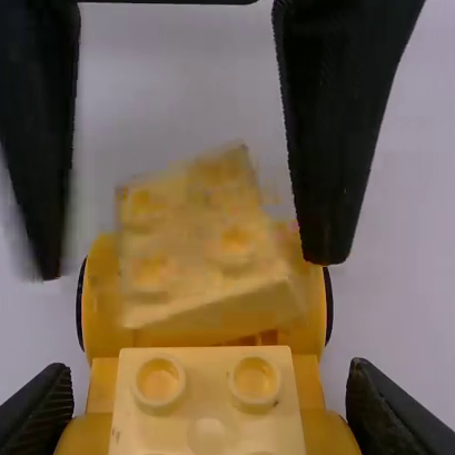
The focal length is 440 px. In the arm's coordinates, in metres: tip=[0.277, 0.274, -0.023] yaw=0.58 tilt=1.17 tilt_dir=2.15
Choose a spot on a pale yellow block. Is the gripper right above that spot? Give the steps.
Pale yellow block: at (201, 412)
Spot straight below the gripper: (208, 387)
Gap right in the picture ≈ -0.001 m
Gap up in the picture ≈ -0.012 m
Picture right, in the arm's axes = (cos(yaw), sin(yaw)) = (cos(0.58), sin(0.58)) = (0.836, 0.548)
Picture up, in the arm's axes = (-sin(yaw), cos(yaw)) = (-0.548, 0.836)
Move = gap right × picture right + gap up × picture up = -0.001 × (0.836, 0.548) + (-0.012) × (-0.548, 0.836) = (0.006, -0.011) m
Goal = tip + move = (0.277, 0.274) + (0.006, -0.011) = (0.283, 0.263) m
Length of the move = √(0.006² + (-0.011)²) = 0.013 m
Lined up (within 0.02 m)? 0.013 < 0.02, so yes
